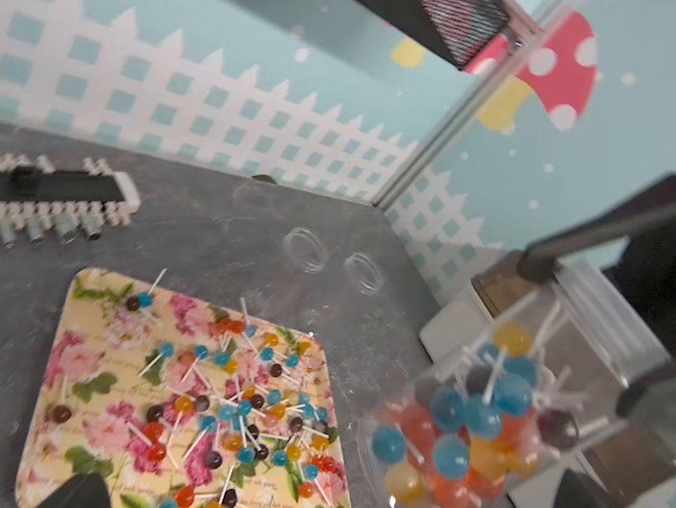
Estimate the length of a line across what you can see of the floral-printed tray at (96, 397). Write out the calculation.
Actual span ≈ 29.6 cm
Opposite edges: (41, 387), (337, 431)
Span in the image = sqrt((337 - 41)^2 + (431 - 387)^2) = 299 px
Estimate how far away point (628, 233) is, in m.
0.185
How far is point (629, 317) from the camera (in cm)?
16.4
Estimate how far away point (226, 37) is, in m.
0.621
